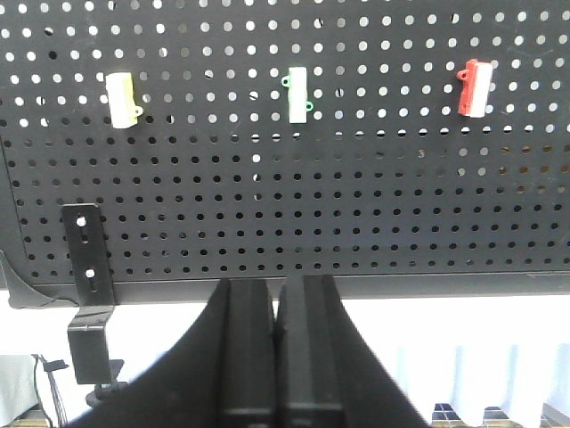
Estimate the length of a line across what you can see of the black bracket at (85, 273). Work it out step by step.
True size ≈ 15.7 cm
Endpoints: (77, 205), (100, 388)
Apparent size = √((100 − 77)² + (388 − 205)²) = 184 px
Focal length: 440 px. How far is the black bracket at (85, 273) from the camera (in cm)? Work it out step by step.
Distance = focal length × true size / apparent size = 440 × 15.7 / 184 = 37.5 cm
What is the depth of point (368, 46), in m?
0.314
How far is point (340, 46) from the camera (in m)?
0.314
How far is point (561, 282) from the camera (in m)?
0.372
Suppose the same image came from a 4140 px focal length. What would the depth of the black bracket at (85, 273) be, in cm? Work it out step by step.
Distance = focal length × true size / apparent size = 4140 × 15.7 / 184 = 353.2 cm
